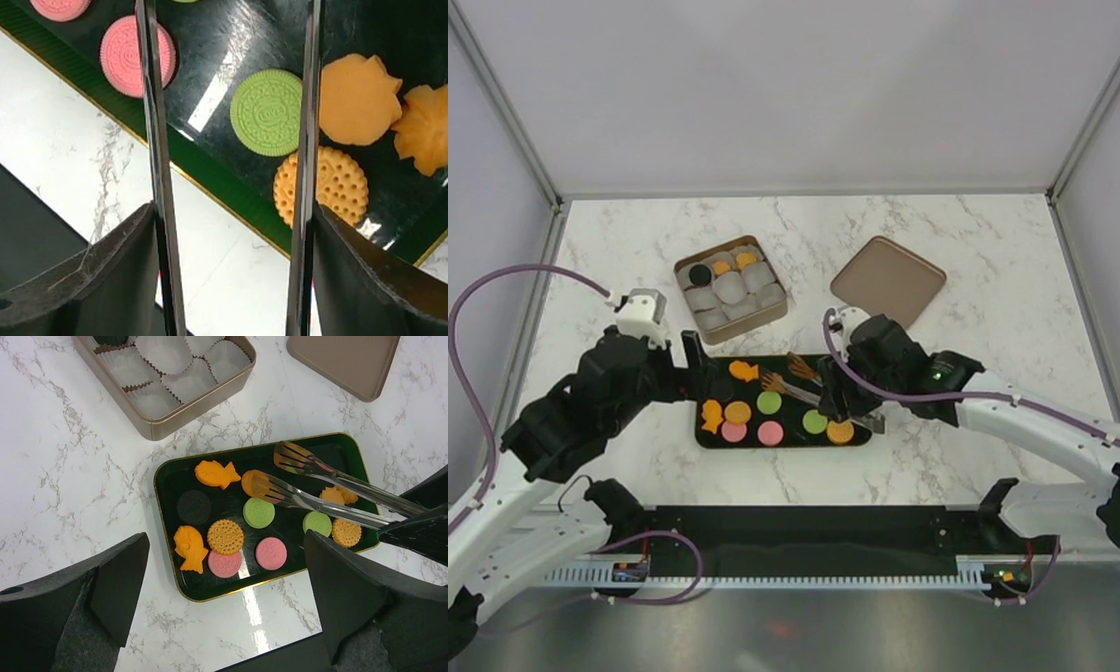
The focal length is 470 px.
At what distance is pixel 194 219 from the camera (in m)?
0.281

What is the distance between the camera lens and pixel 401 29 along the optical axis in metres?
0.214

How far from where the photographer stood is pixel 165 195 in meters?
0.136

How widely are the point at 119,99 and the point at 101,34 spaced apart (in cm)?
4.0

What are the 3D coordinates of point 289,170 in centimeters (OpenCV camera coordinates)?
(3.3, 0.1, 23.8)

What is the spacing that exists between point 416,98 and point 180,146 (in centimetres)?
12.4

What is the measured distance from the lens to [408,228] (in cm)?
23.3

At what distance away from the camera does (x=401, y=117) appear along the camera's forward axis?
21.8cm

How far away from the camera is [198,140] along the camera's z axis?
264 millimetres

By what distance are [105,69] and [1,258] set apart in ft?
0.546

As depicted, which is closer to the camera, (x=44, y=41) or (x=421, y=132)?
(x=421, y=132)

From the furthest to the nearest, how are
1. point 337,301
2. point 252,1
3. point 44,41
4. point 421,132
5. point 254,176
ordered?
point 44,41 > point 254,176 > point 252,1 > point 421,132 > point 337,301

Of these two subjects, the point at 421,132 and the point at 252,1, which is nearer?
the point at 421,132

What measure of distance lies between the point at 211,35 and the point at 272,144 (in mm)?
66

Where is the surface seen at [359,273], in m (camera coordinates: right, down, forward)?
(0.026, 0.020, 0.090)

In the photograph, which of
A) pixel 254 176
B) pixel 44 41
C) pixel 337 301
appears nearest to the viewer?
pixel 337 301

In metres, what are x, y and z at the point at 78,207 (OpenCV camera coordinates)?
(-0.095, 0.026, 0.311)

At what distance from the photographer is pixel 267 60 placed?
23.9 centimetres

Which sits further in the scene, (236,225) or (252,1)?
(236,225)

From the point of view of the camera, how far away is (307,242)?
133mm

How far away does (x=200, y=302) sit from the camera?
0.960 feet

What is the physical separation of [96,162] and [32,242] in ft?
0.267

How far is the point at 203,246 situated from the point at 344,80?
5.13 inches
